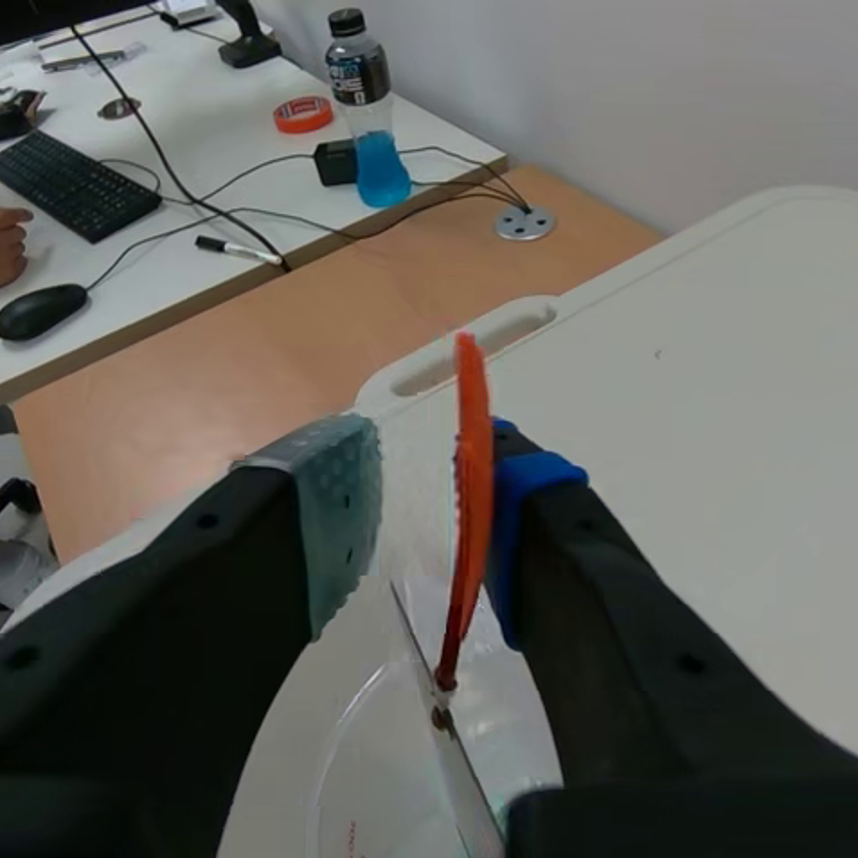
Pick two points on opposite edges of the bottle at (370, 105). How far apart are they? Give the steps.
Actual size ≈ 6.0 cm
Edge pixels: (343, 112), (392, 101)
Size in pixels = sqrt((392 - 343)^2 + (112 - 101)^2) = 50 px
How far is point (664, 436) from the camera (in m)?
0.332
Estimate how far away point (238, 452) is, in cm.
65.5
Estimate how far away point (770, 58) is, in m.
0.597
